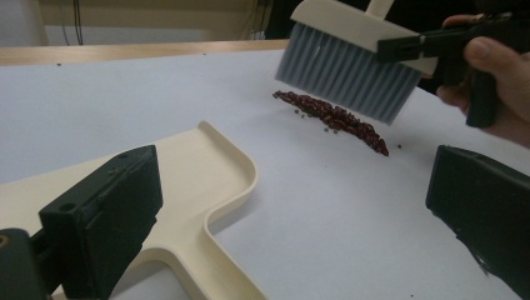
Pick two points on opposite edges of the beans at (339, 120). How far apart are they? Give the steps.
True span ≈ 15.2 cm
Edge pixels: (287, 91), (385, 146)
Span in the image = √((385 - 287)² + (146 - 91)²) = 112 px
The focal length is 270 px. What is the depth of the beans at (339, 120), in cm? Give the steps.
Distance = focal length × true span / span in the image = 270 × 15.2 / 112 = 36.6 cm
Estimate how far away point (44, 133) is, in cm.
22.5
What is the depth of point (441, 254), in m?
0.225
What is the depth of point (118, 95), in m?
0.294
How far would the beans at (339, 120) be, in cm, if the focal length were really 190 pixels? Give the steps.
Distance = focal length × true span / span in the image = 190 × 15.2 / 112 = 25.8 cm
